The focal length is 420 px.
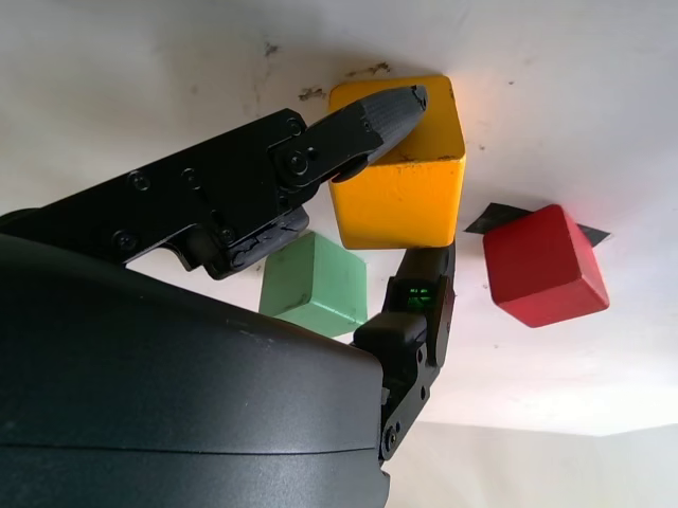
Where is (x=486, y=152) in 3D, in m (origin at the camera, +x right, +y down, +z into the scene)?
(0.065, -0.048, 0.196)

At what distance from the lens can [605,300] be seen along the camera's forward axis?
0.731 feet

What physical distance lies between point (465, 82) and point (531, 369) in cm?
40.9

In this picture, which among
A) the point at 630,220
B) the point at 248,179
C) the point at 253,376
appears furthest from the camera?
the point at 630,220

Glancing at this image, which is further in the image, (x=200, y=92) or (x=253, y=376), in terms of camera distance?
(x=200, y=92)

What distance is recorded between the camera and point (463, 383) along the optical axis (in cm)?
54.2

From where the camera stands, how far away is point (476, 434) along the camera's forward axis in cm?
79.2

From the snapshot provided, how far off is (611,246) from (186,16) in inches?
10.27

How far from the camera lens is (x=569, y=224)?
21.8cm

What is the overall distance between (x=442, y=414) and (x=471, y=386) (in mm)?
187

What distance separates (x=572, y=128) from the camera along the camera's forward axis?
18.2cm

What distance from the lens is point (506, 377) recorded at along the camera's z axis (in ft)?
1.671

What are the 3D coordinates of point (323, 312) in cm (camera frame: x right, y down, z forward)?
(-1.4, 3.3, 23.9)

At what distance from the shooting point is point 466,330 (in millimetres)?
384

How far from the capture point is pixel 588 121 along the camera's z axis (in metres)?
0.179

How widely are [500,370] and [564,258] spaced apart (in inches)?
12.62

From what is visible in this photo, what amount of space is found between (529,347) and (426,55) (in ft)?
1.140

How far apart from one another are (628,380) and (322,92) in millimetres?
529

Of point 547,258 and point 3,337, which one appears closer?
point 3,337

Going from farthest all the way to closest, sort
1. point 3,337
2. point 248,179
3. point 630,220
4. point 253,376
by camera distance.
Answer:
point 630,220, point 248,179, point 253,376, point 3,337

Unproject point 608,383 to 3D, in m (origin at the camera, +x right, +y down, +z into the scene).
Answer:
(0.323, 0.160, 0.512)

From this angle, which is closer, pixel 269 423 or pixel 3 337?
pixel 3 337

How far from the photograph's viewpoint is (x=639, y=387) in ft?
1.724
